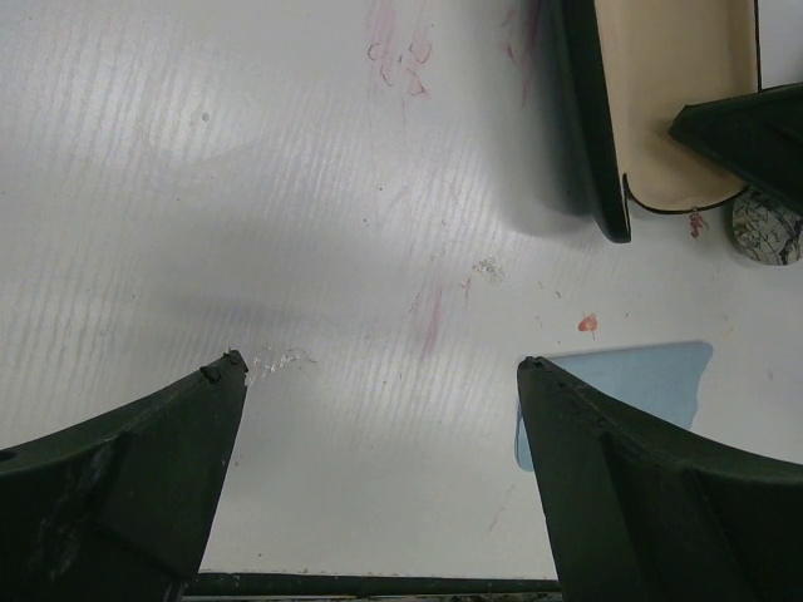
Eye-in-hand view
**Question:** The light blue cloth at <656, 379> is to the right of the end effector, true? Return a boolean.
**Answer:** true

**Question:** How far does the camera sit from the light blue cloth at <656, 379>?
**Answer:** Maybe 29.9 centimetres.

